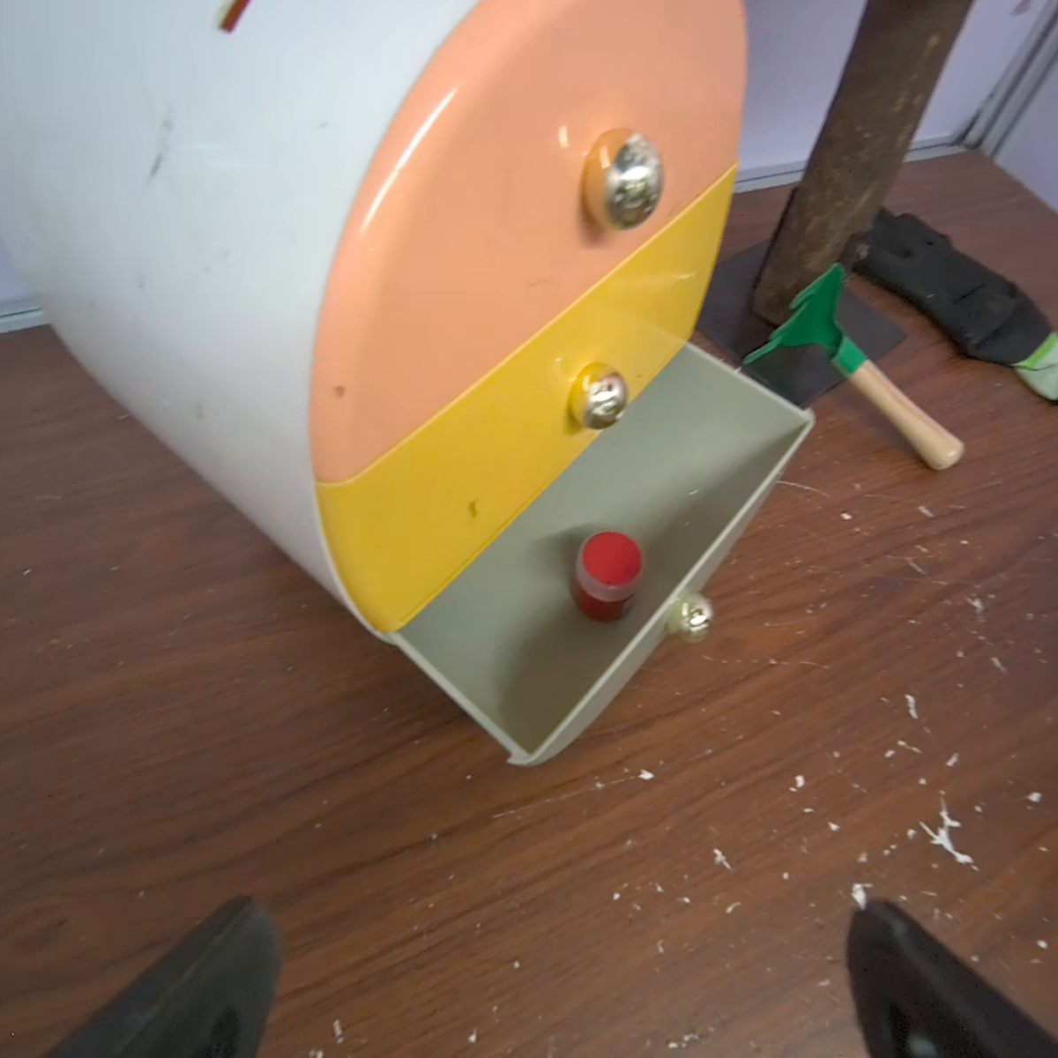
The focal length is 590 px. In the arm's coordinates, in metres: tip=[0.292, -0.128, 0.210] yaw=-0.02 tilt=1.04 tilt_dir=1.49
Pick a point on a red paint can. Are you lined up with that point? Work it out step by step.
Red paint can: pixel (613, 560)
Spot straight below the gripper: (509, 955)
Error right in the image ≈ 0.044 m
Error up in the image ≈ 0.157 m
Image right, in the arm's axes = (cos(yaw), sin(yaw)) = (cos(-0.02), sin(-0.02)) = (1.000, -0.020)
Image up, in the arm's axes = (-sin(yaw), cos(yaw)) = (0.020, 1.000)
Move = error right × image right + error up × image up = 0.044 × (1.000, -0.020) + 0.157 × (0.020, 1.000) = (0.047, 0.156) m
Target = tip + move = (0.292, -0.128) + (0.047, 0.156) = (0.339, 0.028) m
Distance to move = √(0.047² + 0.156²) = 0.163 m
Lined up (within 0.02 m)? 0.163 ≥ 0.02, so no
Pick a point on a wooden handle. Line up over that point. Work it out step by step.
Wooden handle: pixel (935, 443)
Spot straight below the gripper: (509, 955)
Error right in the image ≈ 0.284 m
Error up in the image ≈ 0.284 m
Image right, in the arm's axes = (cos(yaw), sin(yaw)) = (cos(-0.02), sin(-0.02)) = (1.000, -0.020)
Image up, in the arm's axes = (-sin(yaw), cos(yaw)) = (0.020, 1.000)
Move = error right × image right + error up × image up = 0.284 × (1.000, -0.020) + 0.284 × (0.020, 1.000) = (0.290, 0.278) m
Target = tip + move = (0.292, -0.128) + (0.290, 0.278) = (0.582, 0.150) m
Distance to move = √(0.290² + 0.278²) = 0.402 m
Lined up already (within 0.02 m)? 0.402 ≥ 0.02, so no
